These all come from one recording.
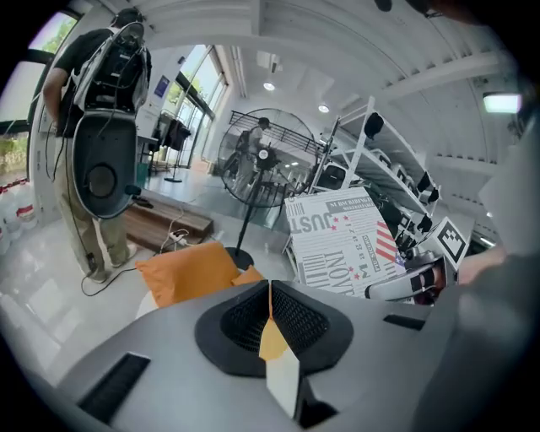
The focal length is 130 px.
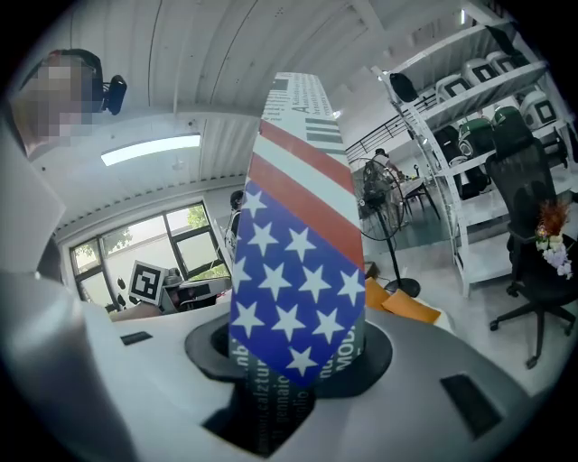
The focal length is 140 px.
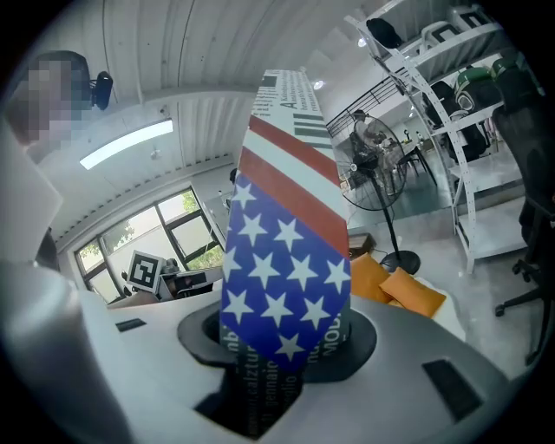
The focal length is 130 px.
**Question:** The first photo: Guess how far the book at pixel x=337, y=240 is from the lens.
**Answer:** 7.0 inches.

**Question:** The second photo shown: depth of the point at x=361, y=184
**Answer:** 45.7 inches.

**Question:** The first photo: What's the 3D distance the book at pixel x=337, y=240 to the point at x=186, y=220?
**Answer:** 60.6 inches.

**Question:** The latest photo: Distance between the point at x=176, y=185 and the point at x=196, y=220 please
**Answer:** 37.4 inches.

